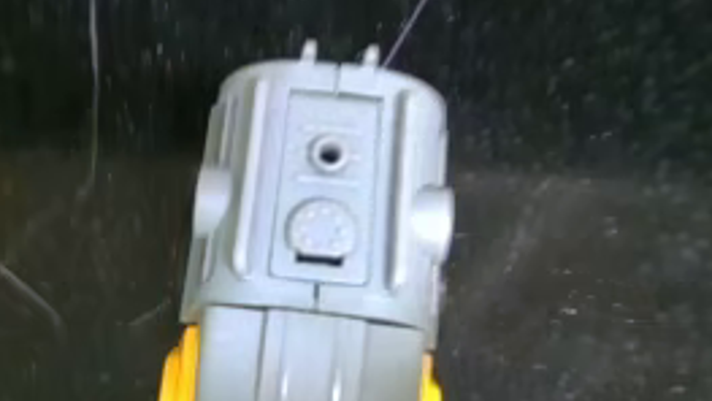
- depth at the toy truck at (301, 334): 15.3 centimeters.
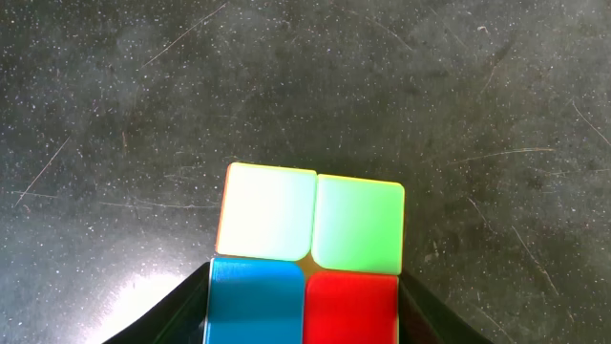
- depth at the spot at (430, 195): 14.2 centimeters.
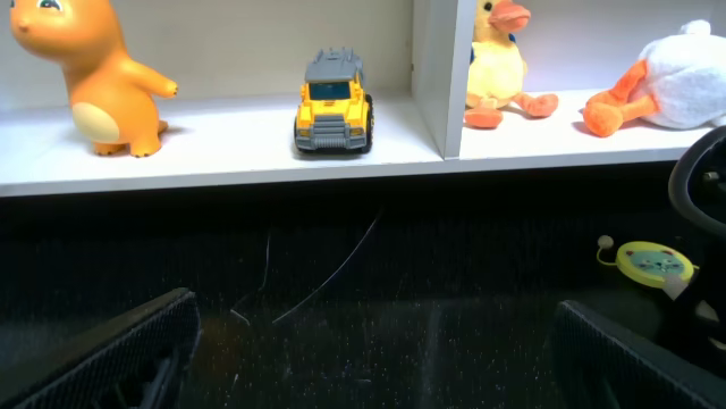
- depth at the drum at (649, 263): 29.1 centimeters.
